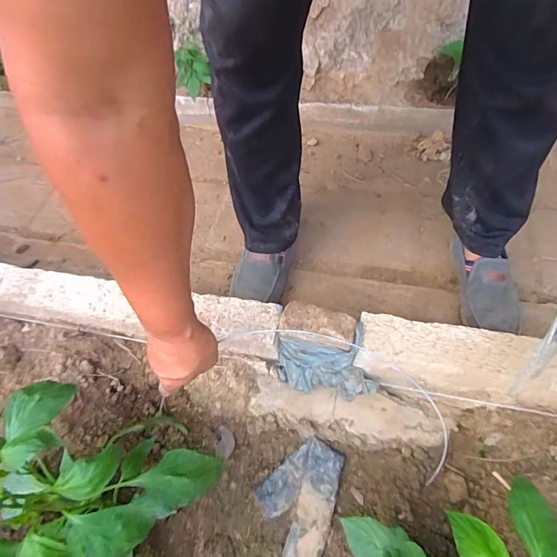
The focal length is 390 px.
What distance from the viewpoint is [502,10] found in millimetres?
446

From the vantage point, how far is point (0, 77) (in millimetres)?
1157

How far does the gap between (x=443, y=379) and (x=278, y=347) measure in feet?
0.861

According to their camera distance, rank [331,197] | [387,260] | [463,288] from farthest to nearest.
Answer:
[331,197], [387,260], [463,288]

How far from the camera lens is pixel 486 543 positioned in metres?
0.361

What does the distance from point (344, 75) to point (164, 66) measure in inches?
36.18

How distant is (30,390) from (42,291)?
30.8cm

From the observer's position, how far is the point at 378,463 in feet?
2.126

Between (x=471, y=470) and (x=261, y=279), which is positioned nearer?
(x=471, y=470)

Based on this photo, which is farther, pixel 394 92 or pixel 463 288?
pixel 394 92

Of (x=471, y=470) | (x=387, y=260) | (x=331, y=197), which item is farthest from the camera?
(x=331, y=197)

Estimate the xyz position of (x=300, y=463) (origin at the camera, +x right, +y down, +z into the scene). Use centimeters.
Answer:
(4.0, 31.3, 66.2)

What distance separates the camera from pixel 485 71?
506 millimetres

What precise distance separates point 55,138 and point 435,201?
0.834 meters

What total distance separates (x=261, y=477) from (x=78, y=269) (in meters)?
0.602

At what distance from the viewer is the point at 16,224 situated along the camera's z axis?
1022 mm

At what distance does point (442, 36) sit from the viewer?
3.156ft

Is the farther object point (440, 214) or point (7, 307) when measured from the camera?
point (440, 214)

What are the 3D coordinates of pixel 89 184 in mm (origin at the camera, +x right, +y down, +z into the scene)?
(-134, -68, 283)

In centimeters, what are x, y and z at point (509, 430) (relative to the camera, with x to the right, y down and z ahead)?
(35.2, 23.1, 58.2)

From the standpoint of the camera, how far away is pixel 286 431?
0.690 metres

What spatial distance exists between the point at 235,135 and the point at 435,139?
0.625 metres

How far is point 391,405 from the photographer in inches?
26.04
